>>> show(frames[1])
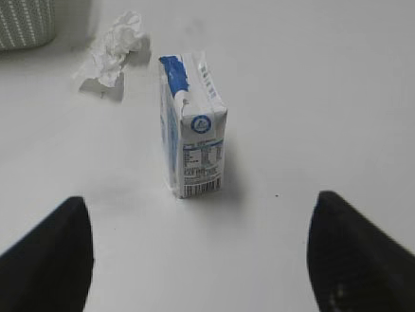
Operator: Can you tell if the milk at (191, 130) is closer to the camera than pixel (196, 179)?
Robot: Yes
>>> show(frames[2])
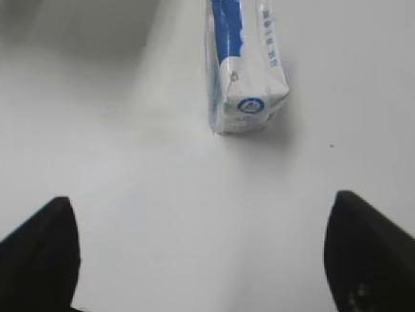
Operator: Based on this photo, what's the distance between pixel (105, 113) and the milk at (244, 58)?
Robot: ~5.4 inches
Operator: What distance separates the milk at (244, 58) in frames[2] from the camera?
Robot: ~9.2 inches
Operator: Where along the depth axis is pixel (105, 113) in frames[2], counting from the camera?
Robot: ~13.2 inches
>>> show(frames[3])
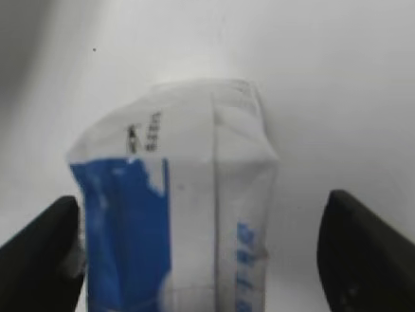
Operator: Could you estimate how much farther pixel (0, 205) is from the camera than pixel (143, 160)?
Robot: ~4.5 inches
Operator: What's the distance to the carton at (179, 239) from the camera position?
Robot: ~3.3 inches
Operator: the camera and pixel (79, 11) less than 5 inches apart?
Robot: No
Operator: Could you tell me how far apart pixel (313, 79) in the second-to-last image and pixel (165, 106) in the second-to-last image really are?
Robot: ~4.3 inches
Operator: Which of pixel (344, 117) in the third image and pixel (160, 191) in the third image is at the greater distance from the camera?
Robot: Pixel (344, 117) in the third image
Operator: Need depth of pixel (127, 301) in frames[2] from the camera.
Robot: ~12.7 inches
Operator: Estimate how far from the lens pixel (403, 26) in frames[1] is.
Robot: ~20.6 inches
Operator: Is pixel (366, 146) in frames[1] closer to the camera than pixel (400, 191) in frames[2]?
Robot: No
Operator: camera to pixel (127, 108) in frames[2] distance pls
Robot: ~13.2 inches
